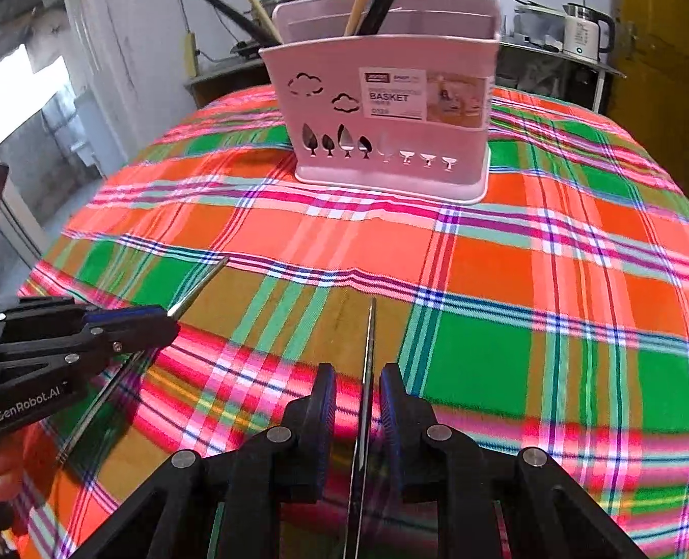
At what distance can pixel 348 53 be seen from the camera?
0.466 feet

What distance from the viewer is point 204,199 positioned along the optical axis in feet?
0.782

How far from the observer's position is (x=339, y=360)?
13.3cm

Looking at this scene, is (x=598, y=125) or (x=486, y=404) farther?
(x=598, y=125)

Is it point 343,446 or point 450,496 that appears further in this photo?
point 343,446

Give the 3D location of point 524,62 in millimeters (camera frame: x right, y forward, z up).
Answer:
(793, 986, 998)

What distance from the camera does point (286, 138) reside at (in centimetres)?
28.0

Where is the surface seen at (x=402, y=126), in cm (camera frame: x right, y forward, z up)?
(3.4, 17.2, 9.3)

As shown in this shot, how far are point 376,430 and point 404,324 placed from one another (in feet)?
0.164

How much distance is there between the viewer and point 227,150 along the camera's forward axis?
0.960ft

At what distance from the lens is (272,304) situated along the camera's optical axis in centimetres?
15.9

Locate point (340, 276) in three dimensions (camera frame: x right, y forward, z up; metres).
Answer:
(-0.002, 0.163, 0.001)

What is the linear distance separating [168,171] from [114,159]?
1649 mm

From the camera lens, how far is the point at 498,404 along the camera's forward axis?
0.108m

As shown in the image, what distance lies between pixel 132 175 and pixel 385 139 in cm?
34.6

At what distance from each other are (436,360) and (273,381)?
7.2 cm

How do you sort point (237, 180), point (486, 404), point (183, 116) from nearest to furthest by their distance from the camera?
point (486, 404)
point (237, 180)
point (183, 116)

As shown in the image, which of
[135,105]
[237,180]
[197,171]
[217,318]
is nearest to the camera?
[217,318]

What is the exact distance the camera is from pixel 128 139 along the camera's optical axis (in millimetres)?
1040

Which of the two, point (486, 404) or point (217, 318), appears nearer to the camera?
point (486, 404)

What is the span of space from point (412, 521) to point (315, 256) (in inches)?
5.51

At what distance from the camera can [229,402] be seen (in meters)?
0.128

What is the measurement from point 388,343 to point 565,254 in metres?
0.118
